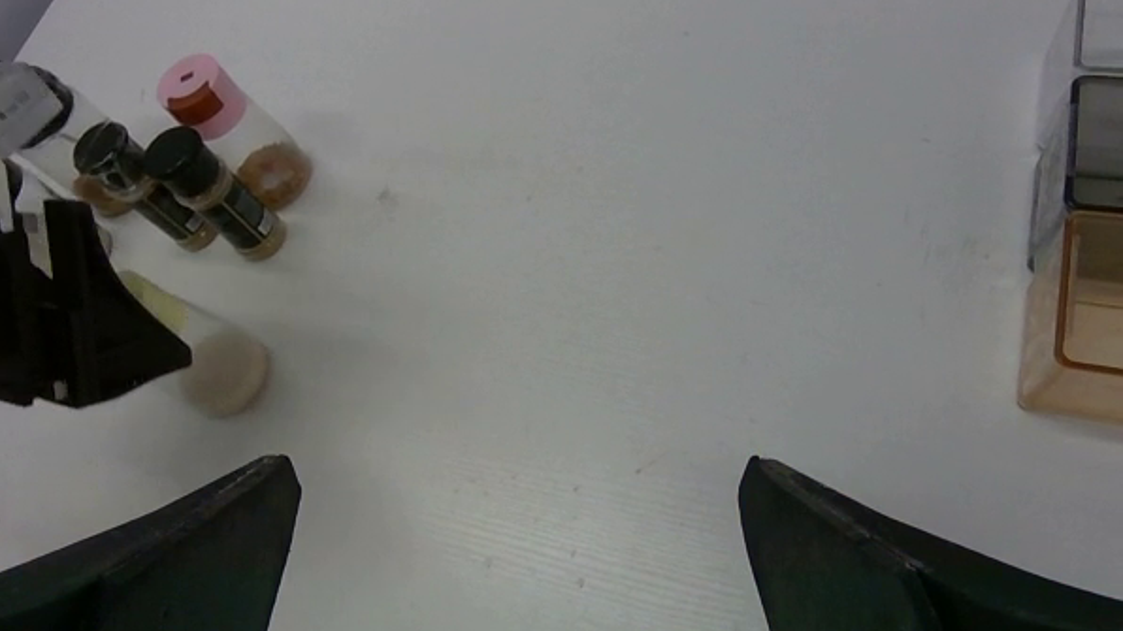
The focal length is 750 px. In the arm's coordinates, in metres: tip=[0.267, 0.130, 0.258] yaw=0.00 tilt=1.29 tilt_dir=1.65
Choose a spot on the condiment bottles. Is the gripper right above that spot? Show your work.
Condiment bottles: at (221, 200)
Spot straight below the gripper: (649, 610)
Gap right in the image ~ -0.252 m
Gap up in the image ~ 0.254 m
Image right, in the arm's axes = (cos(yaw), sin(yaw)) = (cos(0.00), sin(0.00)) = (1.000, 0.000)
Image up, in the arm's axes = (-sin(yaw), cos(yaw)) = (0.000, 1.000)
Move = gap right * image right + gap up * image up = -0.252 * (1.000, 0.000) + 0.254 * (0.000, 1.000) = (-0.252, 0.254) m
Target = tip + move = (0.267, 0.130) + (-0.252, 0.254) = (0.015, 0.384) m
Length of the move = sqrt((-0.252)**2 + 0.254**2) = 0.358 m
Lined up (within 0.02 m)? 0.358 >= 0.02, so no
